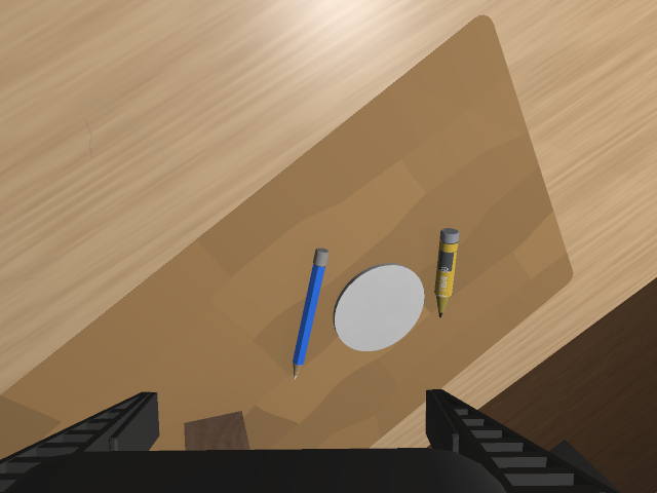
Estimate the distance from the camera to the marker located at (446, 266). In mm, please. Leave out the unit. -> 347
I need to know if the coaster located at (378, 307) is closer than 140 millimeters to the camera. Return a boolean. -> false
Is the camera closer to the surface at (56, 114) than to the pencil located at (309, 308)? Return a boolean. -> true
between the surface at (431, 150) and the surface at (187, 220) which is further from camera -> surface at (431, 150)
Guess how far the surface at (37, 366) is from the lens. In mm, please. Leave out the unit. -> 271
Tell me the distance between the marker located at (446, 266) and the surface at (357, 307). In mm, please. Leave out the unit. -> 85
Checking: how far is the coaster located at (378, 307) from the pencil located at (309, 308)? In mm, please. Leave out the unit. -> 68
